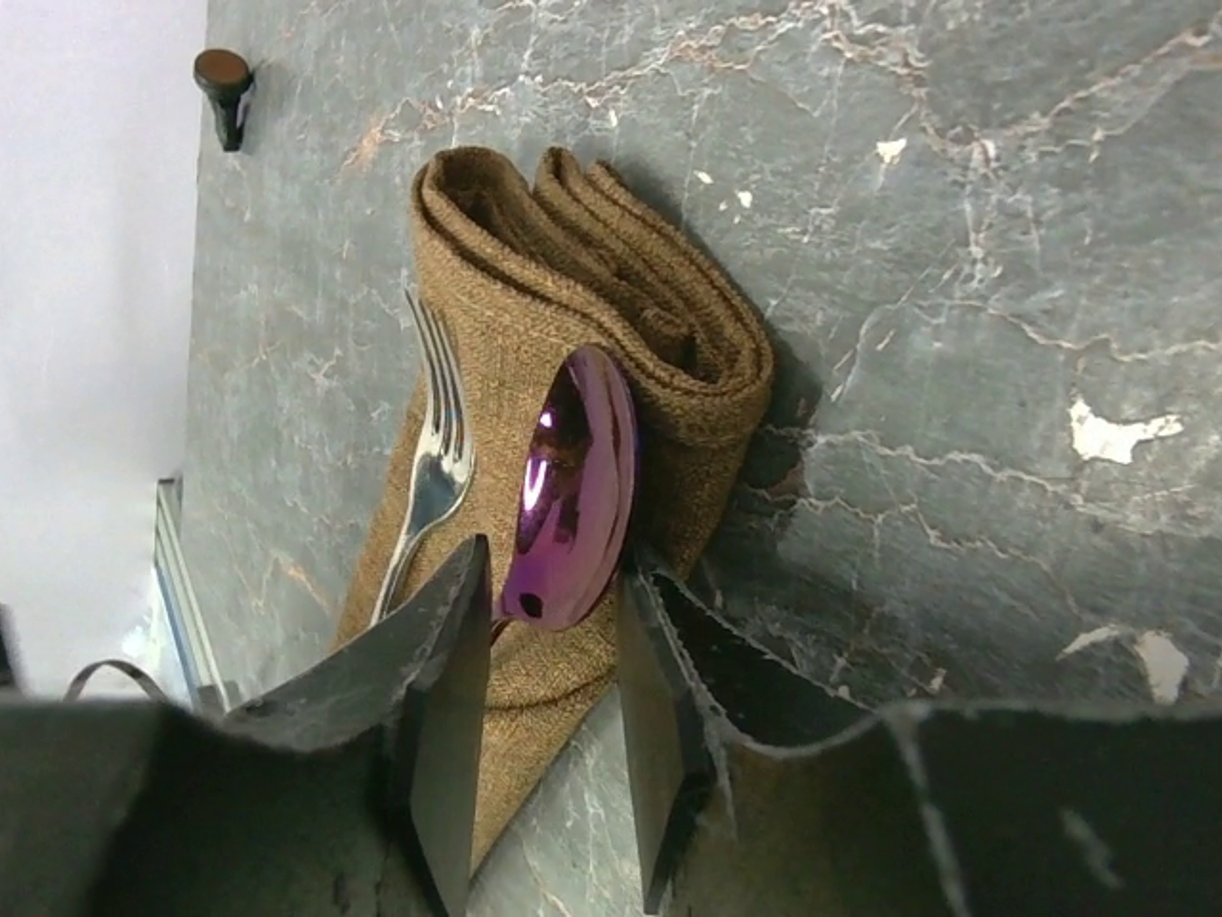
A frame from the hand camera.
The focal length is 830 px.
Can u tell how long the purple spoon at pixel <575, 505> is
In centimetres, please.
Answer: I'd put the purple spoon at pixel <575, 505> at 4.7 centimetres.
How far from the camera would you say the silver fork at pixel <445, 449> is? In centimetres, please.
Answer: 18.5 centimetres or so.
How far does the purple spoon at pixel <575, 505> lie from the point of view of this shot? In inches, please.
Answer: The depth is 5.1 inches.
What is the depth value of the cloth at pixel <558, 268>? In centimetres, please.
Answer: 15.0 centimetres or so.
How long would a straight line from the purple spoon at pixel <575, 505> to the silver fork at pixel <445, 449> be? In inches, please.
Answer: About 2.5 inches.
